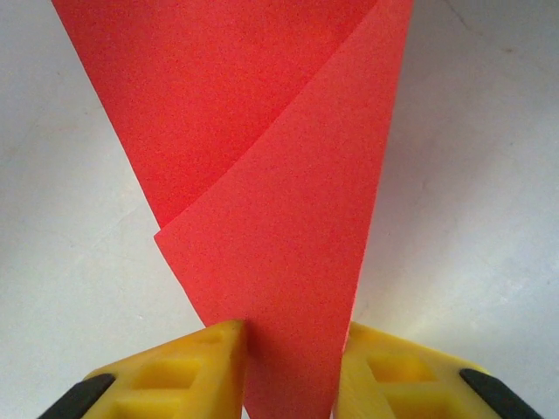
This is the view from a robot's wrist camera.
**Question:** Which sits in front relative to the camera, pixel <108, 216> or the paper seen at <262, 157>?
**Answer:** paper seen at <262, 157>

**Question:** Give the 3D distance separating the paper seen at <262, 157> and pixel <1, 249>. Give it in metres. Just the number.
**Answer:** 0.117

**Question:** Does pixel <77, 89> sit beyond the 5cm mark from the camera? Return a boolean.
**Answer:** true

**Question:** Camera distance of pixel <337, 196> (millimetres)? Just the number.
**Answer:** 88

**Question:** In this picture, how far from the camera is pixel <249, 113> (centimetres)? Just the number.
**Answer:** 9.9

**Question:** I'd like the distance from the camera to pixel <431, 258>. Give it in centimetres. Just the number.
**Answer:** 9.4

